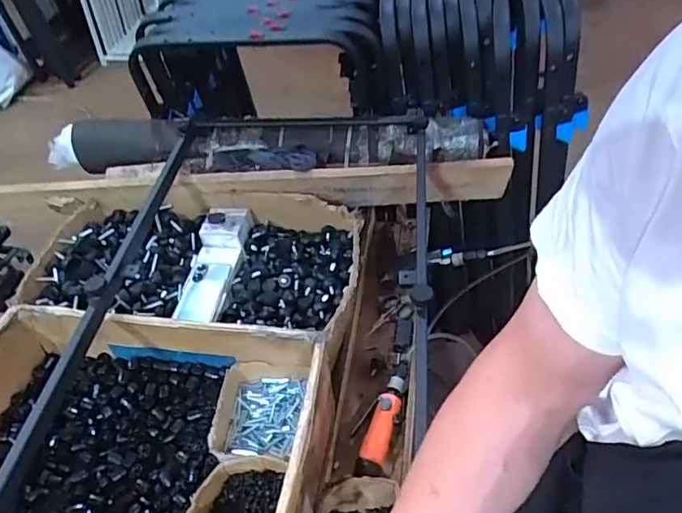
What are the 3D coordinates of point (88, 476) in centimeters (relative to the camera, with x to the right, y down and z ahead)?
(-37.5, 32.7, 80.7)

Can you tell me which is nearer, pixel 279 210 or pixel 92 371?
pixel 92 371

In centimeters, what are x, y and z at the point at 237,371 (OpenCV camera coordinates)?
(-16.9, 18.7, 88.9)

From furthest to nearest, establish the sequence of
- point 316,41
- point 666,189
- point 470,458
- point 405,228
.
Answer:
point 405,228 > point 316,41 > point 470,458 > point 666,189

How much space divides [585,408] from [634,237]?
205 millimetres

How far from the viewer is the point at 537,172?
3.709 feet

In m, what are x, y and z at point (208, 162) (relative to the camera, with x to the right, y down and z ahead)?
(-0.299, -0.213, 1.225)

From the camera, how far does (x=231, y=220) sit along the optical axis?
1.093 m

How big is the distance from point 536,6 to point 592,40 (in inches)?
7.40

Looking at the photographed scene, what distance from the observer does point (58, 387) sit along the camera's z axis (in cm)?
88.3

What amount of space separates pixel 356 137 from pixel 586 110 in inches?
17.98

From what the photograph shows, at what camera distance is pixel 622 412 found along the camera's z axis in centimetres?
33.4

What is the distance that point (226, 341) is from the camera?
84.1cm

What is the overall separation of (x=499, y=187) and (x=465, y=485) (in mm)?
791

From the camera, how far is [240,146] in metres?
1.201

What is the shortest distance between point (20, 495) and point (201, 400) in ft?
0.944

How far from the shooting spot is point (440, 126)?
3.587 feet

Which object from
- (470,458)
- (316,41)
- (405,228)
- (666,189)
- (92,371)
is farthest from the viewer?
(405,228)

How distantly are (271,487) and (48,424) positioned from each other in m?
0.384

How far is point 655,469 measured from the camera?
30.4 cm

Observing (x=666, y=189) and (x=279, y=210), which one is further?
(x=279, y=210)

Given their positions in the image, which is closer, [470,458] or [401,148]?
[470,458]

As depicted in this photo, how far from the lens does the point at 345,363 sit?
0.951m
